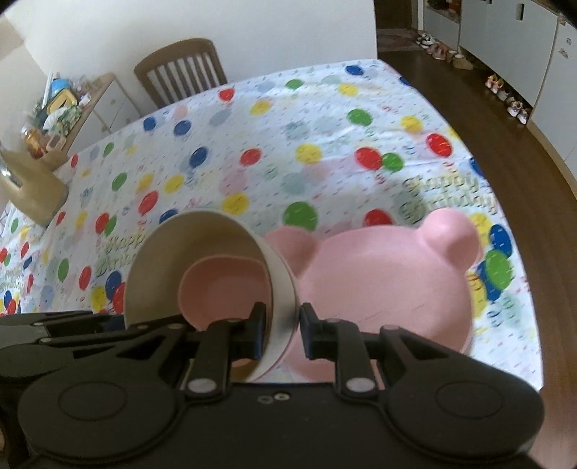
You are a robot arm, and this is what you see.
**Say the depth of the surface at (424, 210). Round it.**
From the lens, the surface at (424, 210) is about 0.32 meters away.

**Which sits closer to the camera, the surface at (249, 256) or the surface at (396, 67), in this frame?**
Comparing the surface at (249, 256) with the surface at (396, 67), the nearer to the camera is the surface at (249, 256).

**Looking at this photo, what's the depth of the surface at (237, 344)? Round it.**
The estimated depth of the surface at (237, 344) from the camera is 0.09 meters.

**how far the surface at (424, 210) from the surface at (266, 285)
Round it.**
The segment joining the surface at (424, 210) and the surface at (266, 285) has a length of 0.26 meters.

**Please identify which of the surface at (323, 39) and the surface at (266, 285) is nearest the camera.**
Comparing how far the surface at (323, 39) and the surface at (266, 285) are from the camera, the nearer is the surface at (266, 285).

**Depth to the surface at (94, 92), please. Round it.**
The surface at (94, 92) has a depth from the camera of 0.88 meters.

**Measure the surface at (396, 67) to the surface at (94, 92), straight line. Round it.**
From the surface at (396, 67) to the surface at (94, 92) it is 2.12 meters.

